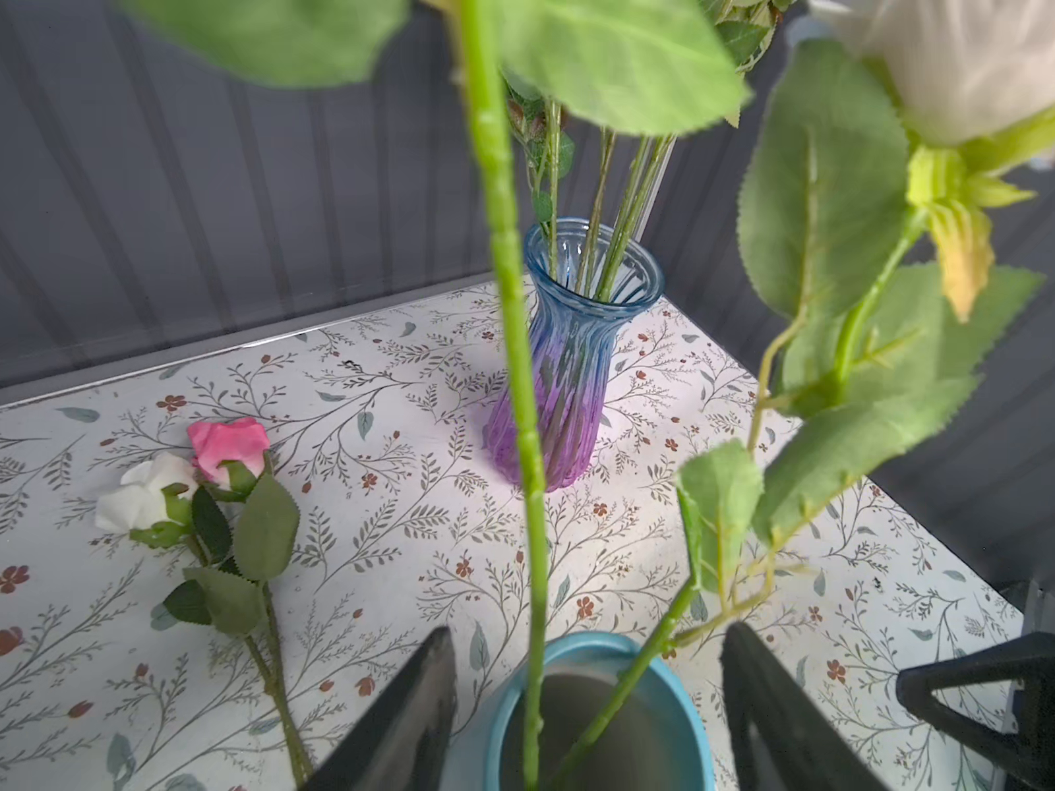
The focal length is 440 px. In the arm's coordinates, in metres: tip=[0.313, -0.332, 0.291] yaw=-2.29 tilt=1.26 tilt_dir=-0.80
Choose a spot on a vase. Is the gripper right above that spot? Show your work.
Vase: at (576, 325)
Spot straight below the gripper: (542, 711)
Error right in the picture ~ 0.013 m
Error up in the picture ~ 0.214 m
Picture right, in the arm's axes = (cos(yaw), sin(yaw)) = (cos(-2.29), sin(-2.29)) = (-0.659, -0.752)
Picture up, in the arm's axes = (-sin(yaw), cos(yaw)) = (0.752, -0.659)
Move = error right * picture right + error up * picture up = 0.013 * (-0.659, -0.752) + 0.214 * (0.752, -0.659) = (0.152, -0.151) m
Goal = tip + move = (0.313, -0.332) + (0.152, -0.151) = (0.465, -0.483) m
Length of the move = sqrt(0.152**2 + (-0.151)**2) = 0.214 m
Lined up (within 0.02 m)? 0.214 >= 0.02, so no
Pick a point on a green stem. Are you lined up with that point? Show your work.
Green stem: at (655, 641)
Spot straight below the gripper: (542, 711)
Error right in the picture ~ 0.035 m
Error up in the picture ~ 0.019 m
Picture right, in the arm's axes = (cos(yaw), sin(yaw)) = (cos(-2.29), sin(-2.29)) = (-0.659, -0.752)
Picture up, in the arm's axes = (-sin(yaw), cos(yaw)) = (0.752, -0.659)
Move = error right * picture right + error up * picture up = 0.035 * (-0.659, -0.752) + 0.019 * (0.752, -0.659) = (-0.009, -0.039) m
Goal = tip + move = (0.313, -0.332) + (-0.009, -0.039) = (0.304, -0.371) m
Length of the move = sqrt((-0.009)**2 + (-0.039)**2) = 0.040 m
Lined up (within 0.02 m)? 0.040 >= 0.02, so no
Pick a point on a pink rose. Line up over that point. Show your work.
Pink rose: at (238, 440)
Spot straight below the gripper: (542, 711)
Error right in the picture ~ -0.219 m
Error up in the picture ~ 0.192 m
Picture right, in the arm's axes = (cos(yaw), sin(yaw)) = (cos(-2.29), sin(-2.29)) = (-0.659, -0.752)
Picture up, in the arm's axes = (-sin(yaw), cos(yaw)) = (0.752, -0.659)
Move = error right * picture right + error up * picture up = -0.219 * (-0.659, -0.752) + 0.192 * (0.752, -0.659) = (0.289, 0.038) m
Goal = tip + move = (0.313, -0.332) + (0.289, 0.038) = (0.602, -0.294) m
Length of the move = sqrt(0.289**2 + 0.038**2) = 0.291 m
Lined up before moving (within 0.02 m)? 0.291 >= 0.02, so no
